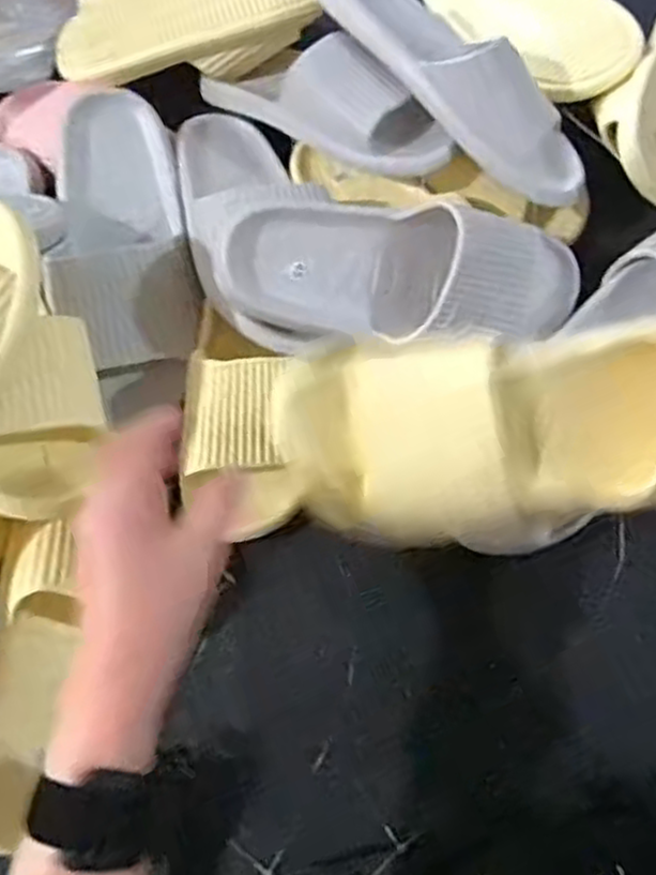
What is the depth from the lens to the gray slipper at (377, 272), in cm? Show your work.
Edge pixels: (215, 272), (580, 272)
Real span across the view ≈ 25.8 cm
Span in pixels = 580 − 215 = 365 px
Focal length ≈ 790 px
Depth = focal length × real span ÷ span in pixels = 790 × 25.8 ÷ 365 = 55.8 cm
